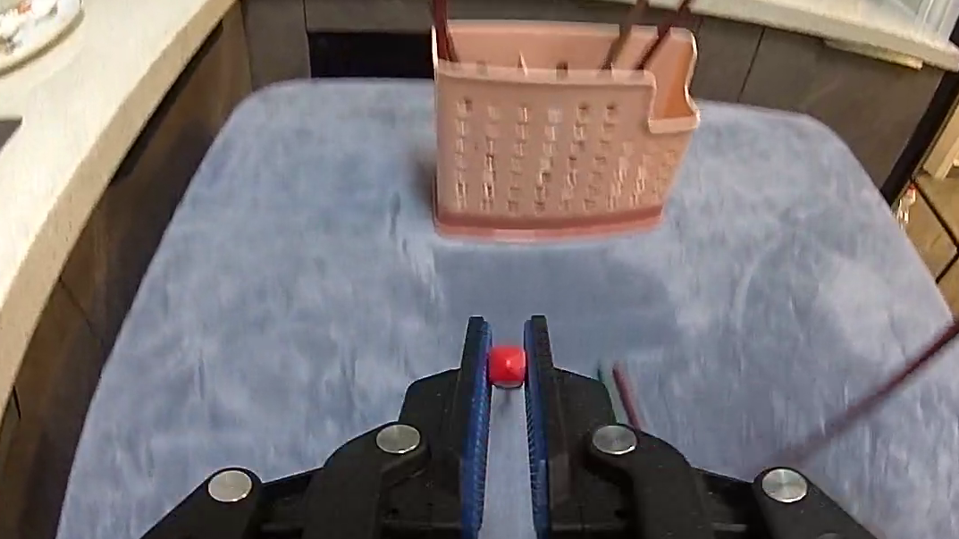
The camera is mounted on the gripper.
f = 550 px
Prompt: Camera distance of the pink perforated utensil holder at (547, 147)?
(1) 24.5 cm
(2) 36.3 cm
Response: 2

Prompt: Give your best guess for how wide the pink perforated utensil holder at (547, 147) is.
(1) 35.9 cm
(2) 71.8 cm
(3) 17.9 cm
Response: 3

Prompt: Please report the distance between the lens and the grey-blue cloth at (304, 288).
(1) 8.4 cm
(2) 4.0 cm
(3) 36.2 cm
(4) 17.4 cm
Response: 3

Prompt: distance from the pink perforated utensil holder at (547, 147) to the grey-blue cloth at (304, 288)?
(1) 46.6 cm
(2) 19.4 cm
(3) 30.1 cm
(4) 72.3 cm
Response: 2

